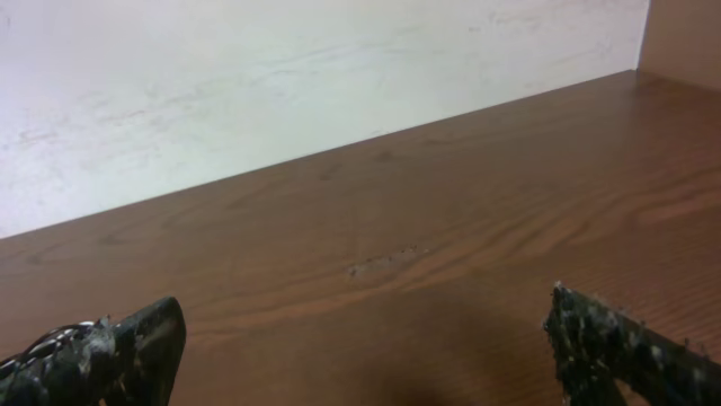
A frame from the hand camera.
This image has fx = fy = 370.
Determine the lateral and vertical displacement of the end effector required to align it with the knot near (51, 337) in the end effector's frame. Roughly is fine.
left by 29 cm / down by 19 cm
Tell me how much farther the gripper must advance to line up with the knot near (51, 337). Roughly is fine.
approximately 18 cm
